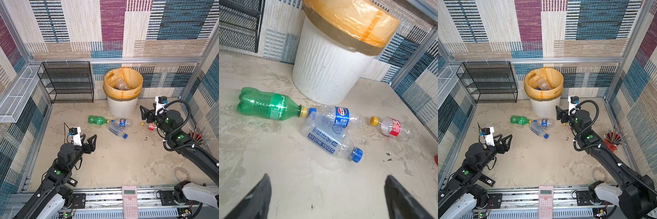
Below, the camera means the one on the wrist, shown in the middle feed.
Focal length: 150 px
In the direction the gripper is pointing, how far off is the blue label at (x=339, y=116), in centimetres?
It's 28.3 cm.
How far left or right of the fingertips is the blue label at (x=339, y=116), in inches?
Approximately 1.5 in to the right.
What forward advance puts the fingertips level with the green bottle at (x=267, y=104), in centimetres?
Estimated 23.3 cm.
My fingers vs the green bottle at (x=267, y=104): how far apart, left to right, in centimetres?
Should be 13.3 cm to the left.
